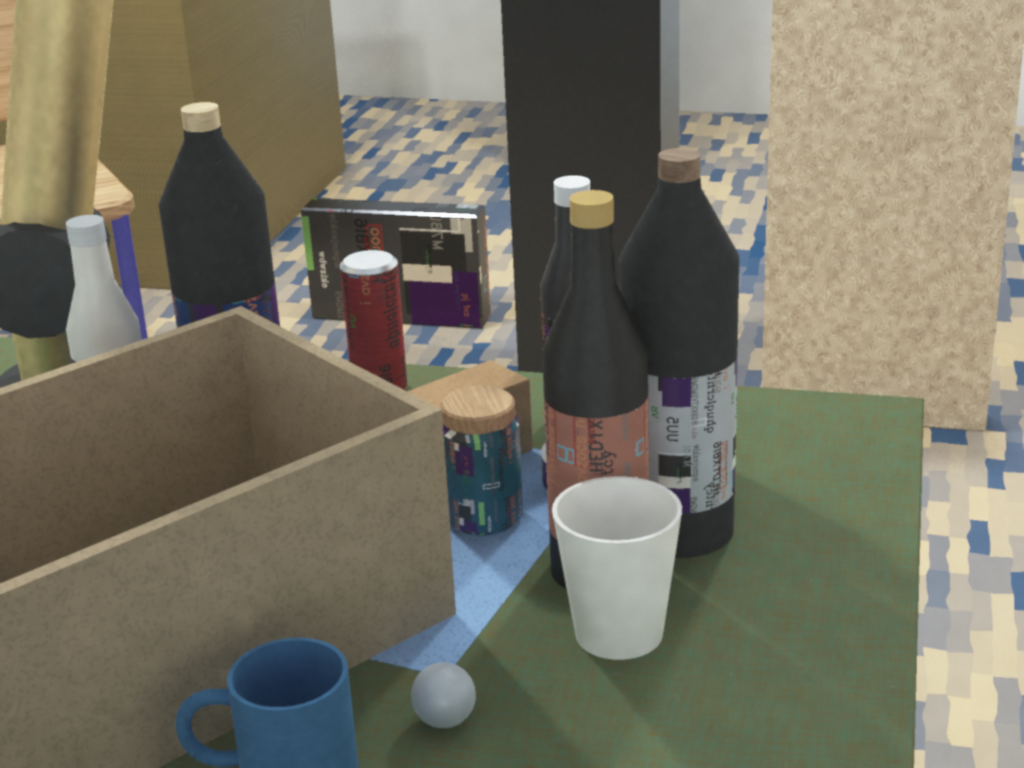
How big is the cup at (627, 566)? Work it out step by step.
Real span: about 12.7 cm
Endpoints: (611, 477), (644, 654)
Apparent span = sqrt((644 - 611)^2 + (654 - 477)^2) = 180 px
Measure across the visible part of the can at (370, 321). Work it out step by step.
Real span: about 5.1 cm
Endpoints: (345, 323), (401, 319)
Apparent span = sqrt((401 - 345)^2 + (323 - 319)^2) = 56 px
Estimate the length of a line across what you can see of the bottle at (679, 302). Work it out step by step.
Real span: about 31.7 cm
Endpoints: (679, 148), (679, 557)
Apparent span = 557 - 148 = 409 px
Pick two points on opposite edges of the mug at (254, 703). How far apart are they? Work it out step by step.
Real span: about 10.5 cm
Endpoints: (183, 703), (351, 703)
Apparent span = 351 - 183 = 168 px
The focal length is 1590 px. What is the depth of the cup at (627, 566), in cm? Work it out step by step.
Depth = focal length * real span / apparent span = 1590 * 12.7 / 180 = 112.2 cm
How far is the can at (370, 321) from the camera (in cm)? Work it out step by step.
Depth = focal length * real span / apparent span = 1590 * 5.1 / 56 = 144.8 cm
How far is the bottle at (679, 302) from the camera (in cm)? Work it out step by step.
Depth = focal length * real span / apparent span = 1590 * 31.7 / 409 = 123.2 cm
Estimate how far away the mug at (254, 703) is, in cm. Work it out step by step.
Depth = focal length * real span / apparent span = 1590 * 10.5 / 168 = 99.4 cm
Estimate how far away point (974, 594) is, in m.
2.225
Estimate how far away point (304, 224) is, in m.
3.097
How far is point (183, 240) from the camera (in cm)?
130.6
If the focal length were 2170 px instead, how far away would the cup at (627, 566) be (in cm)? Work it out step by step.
Depth = focal length * real span / apparent span = 2170 * 12.7 / 180 = 153.1 cm
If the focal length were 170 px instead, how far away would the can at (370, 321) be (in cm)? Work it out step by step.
Depth = focal length * real span / apparent span = 170 * 5.1 / 56 = 15.5 cm
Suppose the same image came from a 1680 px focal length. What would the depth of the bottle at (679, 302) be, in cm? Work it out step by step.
Depth = focal length * real span / apparent span = 1680 * 31.7 / 409 = 130.2 cm
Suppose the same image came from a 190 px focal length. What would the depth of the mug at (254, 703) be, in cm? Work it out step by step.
Depth = focal length * real span / apparent span = 190 * 10.5 / 168 = 11.9 cm
